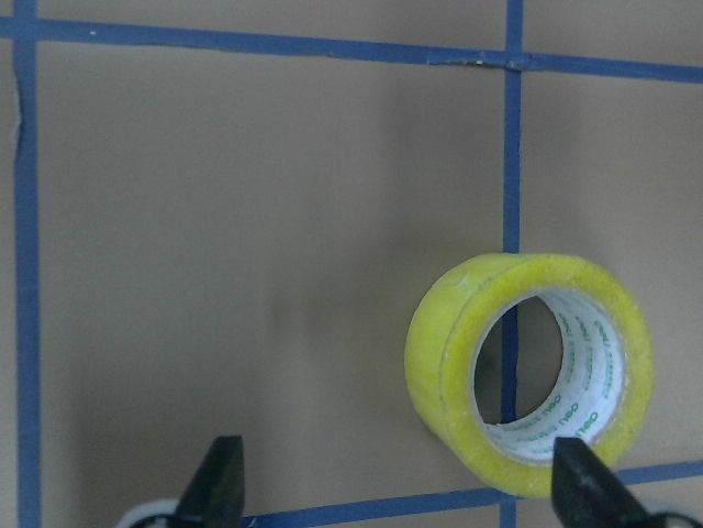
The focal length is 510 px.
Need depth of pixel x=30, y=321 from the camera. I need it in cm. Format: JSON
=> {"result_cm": 23}
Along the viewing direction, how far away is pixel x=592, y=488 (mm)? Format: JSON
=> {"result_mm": 119}
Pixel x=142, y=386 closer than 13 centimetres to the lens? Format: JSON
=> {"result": false}
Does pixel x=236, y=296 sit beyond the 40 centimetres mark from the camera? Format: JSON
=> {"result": false}
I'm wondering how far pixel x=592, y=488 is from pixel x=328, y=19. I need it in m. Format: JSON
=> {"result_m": 0.24}
